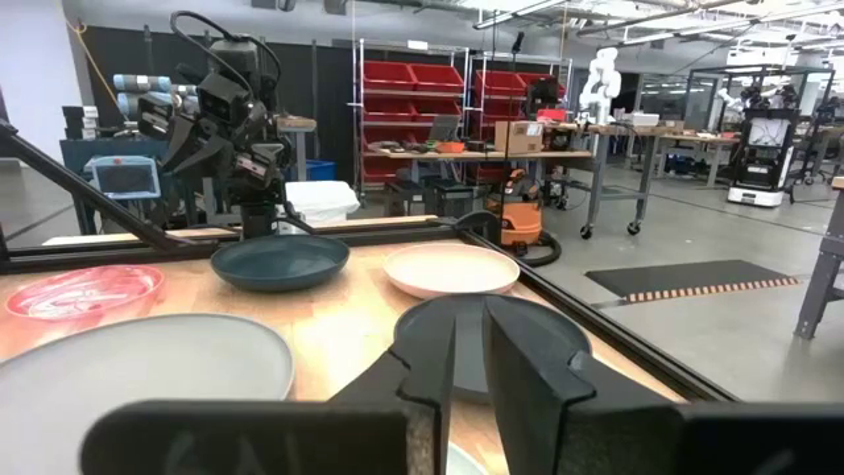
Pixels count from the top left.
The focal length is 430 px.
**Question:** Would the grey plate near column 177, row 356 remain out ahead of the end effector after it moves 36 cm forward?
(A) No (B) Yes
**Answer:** (A) No

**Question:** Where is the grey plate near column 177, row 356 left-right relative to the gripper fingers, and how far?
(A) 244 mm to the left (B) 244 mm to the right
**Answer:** (A) 244 mm to the left

